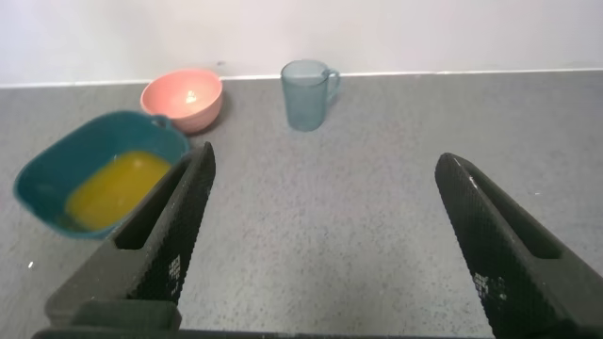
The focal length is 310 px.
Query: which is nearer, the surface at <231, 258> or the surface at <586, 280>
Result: surface at <586, 280>
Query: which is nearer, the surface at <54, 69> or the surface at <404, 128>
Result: surface at <404, 128>
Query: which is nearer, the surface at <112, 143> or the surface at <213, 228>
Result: surface at <213, 228>
